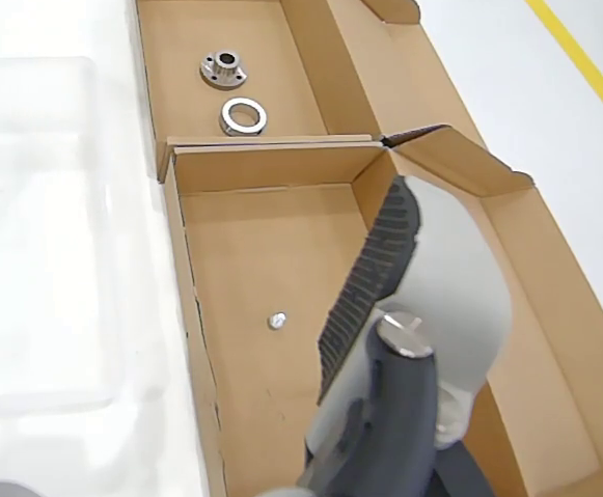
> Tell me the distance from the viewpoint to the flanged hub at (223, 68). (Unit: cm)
Around 56 cm
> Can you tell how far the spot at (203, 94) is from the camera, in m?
Around 0.55 m
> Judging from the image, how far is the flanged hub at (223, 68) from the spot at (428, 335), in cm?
Around 53 cm
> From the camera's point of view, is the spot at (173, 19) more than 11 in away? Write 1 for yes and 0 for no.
1
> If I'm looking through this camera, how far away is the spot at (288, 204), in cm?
Around 53 cm
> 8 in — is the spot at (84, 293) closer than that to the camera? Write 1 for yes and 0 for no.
0
